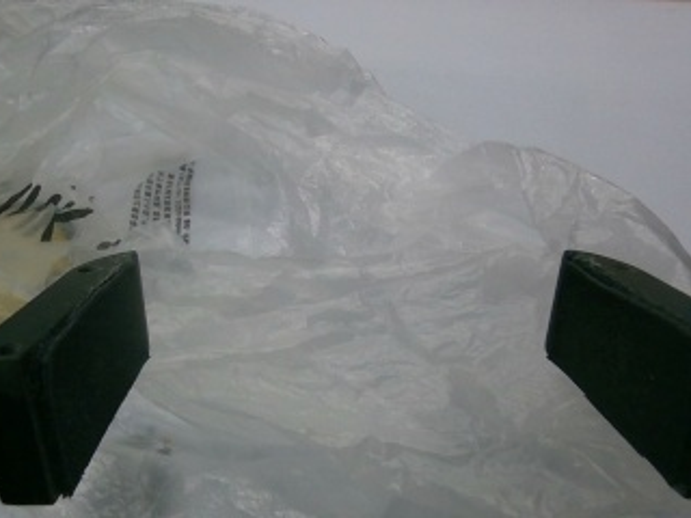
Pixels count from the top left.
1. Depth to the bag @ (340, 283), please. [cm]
It's about 18 cm away.
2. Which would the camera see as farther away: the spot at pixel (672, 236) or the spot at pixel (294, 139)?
The spot at pixel (294, 139) sits farther back.
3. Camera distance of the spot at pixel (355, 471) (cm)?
14 cm.
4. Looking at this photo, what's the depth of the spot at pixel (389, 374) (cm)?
Looks like 16 cm.
